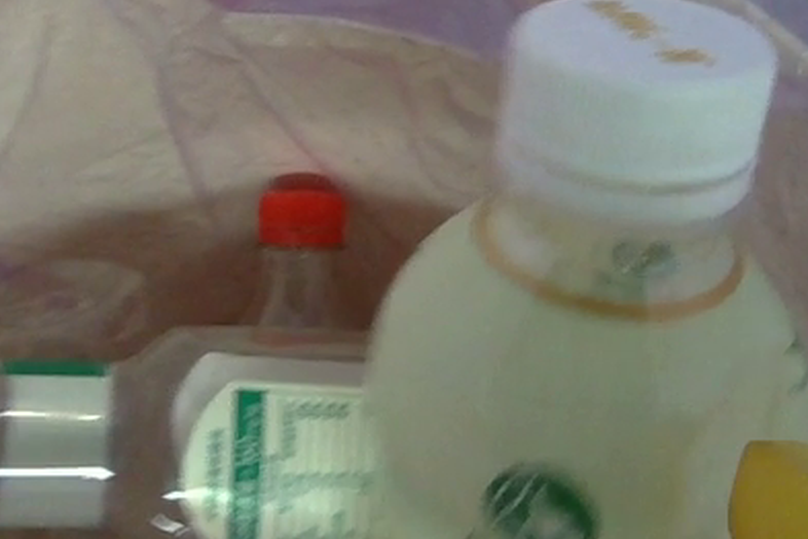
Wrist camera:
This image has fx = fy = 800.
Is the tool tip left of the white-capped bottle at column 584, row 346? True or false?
true

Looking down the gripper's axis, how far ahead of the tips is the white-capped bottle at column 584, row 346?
1.6 cm

